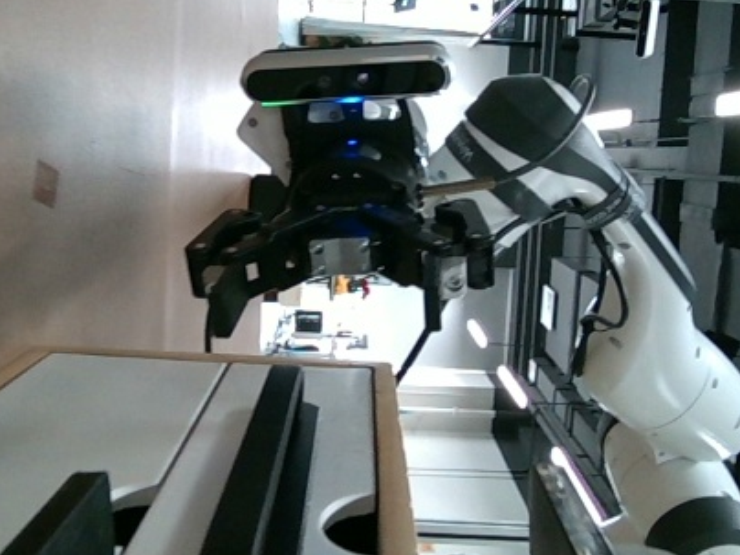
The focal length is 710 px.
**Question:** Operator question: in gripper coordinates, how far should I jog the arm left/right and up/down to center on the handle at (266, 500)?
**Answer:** left by 20 millimeters, down by 25 millimeters

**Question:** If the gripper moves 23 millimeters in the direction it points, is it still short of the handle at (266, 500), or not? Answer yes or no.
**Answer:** yes

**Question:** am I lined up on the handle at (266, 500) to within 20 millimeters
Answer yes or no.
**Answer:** no

